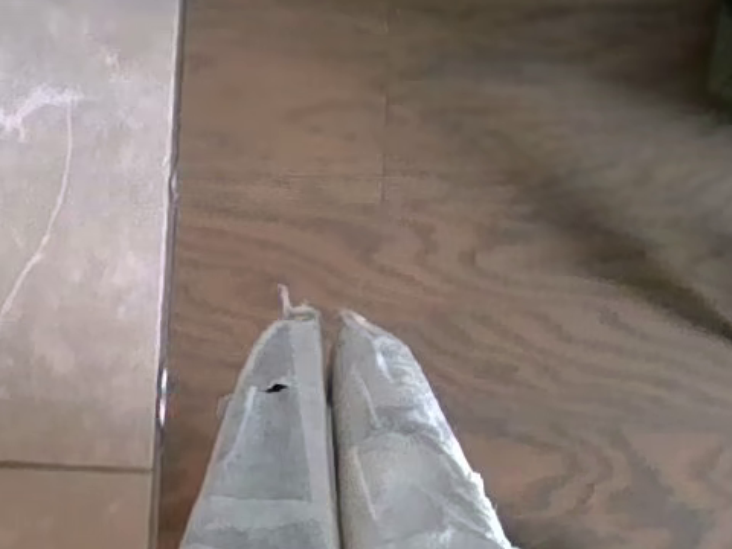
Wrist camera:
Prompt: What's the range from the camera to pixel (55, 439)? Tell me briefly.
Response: 566 mm or so.

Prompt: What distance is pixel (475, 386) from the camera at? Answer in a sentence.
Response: I'd say 621 mm.

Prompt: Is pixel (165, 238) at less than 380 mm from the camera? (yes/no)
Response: no

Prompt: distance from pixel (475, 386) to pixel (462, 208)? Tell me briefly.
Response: Approximately 111 mm.

